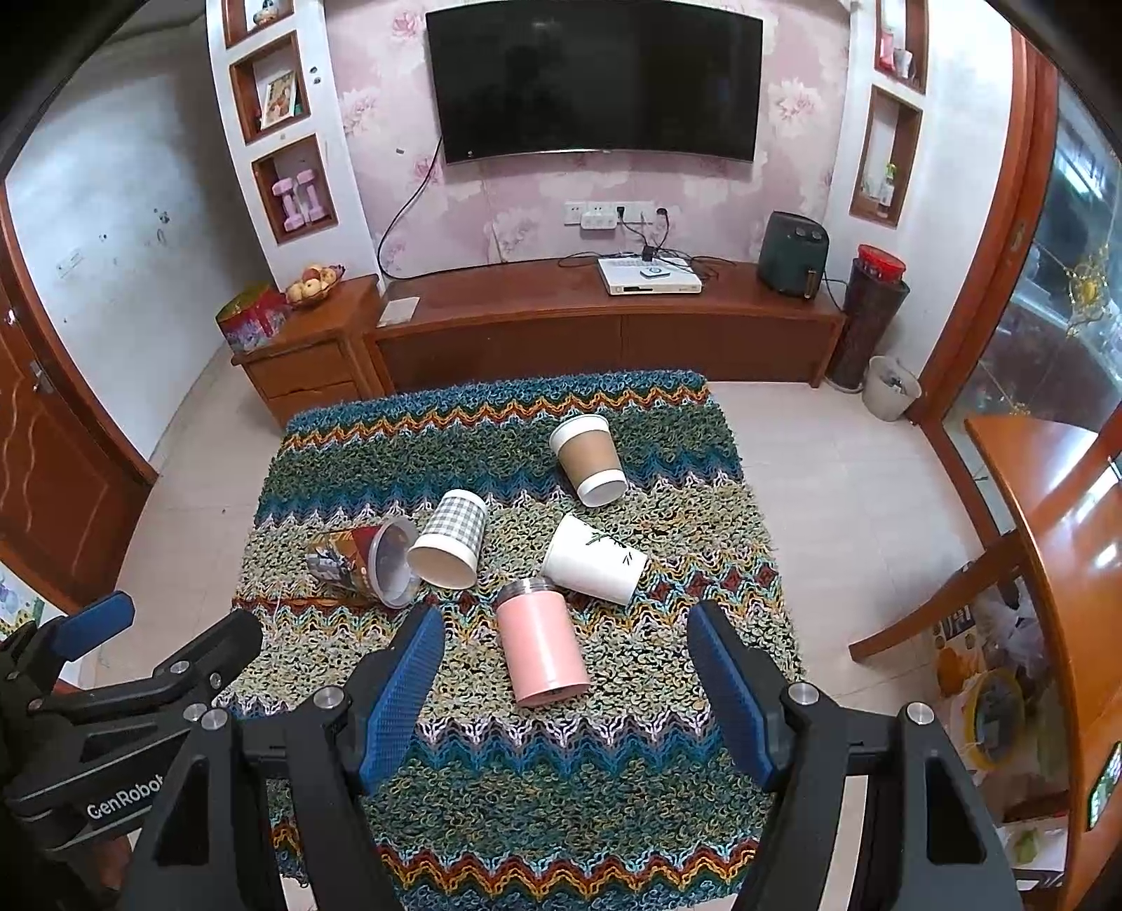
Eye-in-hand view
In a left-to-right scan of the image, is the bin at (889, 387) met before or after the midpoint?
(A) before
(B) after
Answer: (B)
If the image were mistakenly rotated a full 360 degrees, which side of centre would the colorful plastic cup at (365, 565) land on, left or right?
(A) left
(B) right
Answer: (A)
